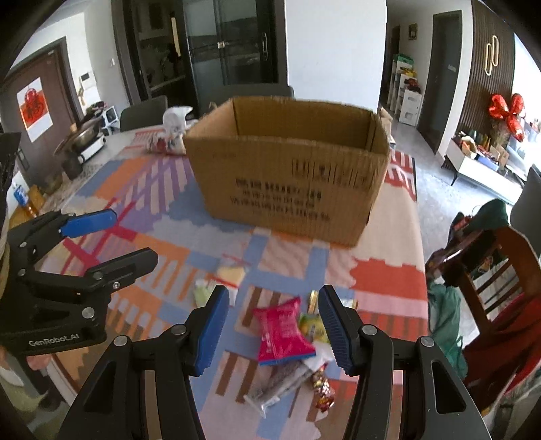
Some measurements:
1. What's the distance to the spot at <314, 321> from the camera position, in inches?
8.0
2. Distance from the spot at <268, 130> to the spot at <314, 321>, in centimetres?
29.4
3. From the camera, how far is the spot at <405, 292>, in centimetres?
22.5
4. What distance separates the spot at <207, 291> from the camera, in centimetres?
24.0
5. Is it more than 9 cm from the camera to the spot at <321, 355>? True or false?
True
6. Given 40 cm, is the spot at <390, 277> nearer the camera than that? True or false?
True
